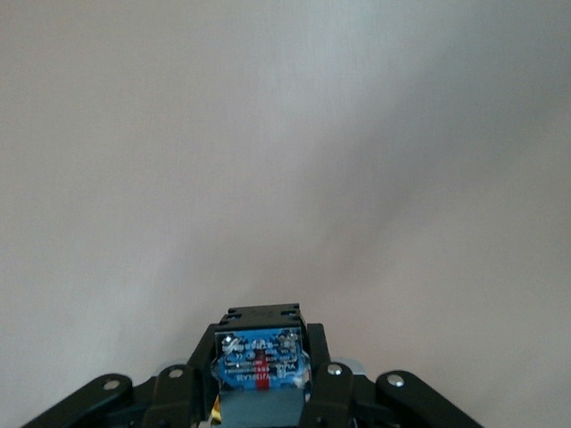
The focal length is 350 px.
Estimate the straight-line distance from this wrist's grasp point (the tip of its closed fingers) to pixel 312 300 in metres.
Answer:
0.12

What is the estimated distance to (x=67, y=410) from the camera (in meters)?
0.10

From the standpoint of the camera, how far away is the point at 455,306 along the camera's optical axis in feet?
0.91

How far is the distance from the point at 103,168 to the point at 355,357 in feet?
0.81

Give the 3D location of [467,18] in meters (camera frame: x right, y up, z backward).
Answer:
(0.131, 0.144, -0.249)

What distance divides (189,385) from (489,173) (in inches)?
10.12

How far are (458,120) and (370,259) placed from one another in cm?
12.4

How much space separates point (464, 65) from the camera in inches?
9.96

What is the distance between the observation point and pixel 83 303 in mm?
273

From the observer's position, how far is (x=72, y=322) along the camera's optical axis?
27.4cm

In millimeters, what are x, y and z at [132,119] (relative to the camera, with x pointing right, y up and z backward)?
(-115, 72, -255)

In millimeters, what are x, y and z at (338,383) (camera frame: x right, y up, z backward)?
(16, -53, -108)

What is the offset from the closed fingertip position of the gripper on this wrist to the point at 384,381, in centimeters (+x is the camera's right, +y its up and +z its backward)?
(4.1, 0.8, 5.6)

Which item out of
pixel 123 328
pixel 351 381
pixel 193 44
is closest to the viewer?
pixel 351 381

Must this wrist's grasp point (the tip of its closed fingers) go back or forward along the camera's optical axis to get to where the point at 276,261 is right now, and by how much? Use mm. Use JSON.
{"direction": "forward", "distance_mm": 107}

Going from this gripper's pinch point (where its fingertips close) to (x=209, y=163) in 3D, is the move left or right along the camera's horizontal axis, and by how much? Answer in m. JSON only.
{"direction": "left", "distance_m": 0.048}

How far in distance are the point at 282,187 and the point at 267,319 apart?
140 mm

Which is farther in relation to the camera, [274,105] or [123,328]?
[123,328]

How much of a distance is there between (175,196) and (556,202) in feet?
0.97

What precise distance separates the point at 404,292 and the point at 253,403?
18.0 cm

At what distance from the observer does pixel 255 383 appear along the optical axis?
130 millimetres

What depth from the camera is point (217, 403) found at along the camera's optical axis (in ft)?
0.45

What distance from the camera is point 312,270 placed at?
0.27 metres

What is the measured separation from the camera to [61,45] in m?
0.25

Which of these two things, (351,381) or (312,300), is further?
(312,300)

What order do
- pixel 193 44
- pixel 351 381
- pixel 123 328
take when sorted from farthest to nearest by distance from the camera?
1. pixel 123 328
2. pixel 193 44
3. pixel 351 381
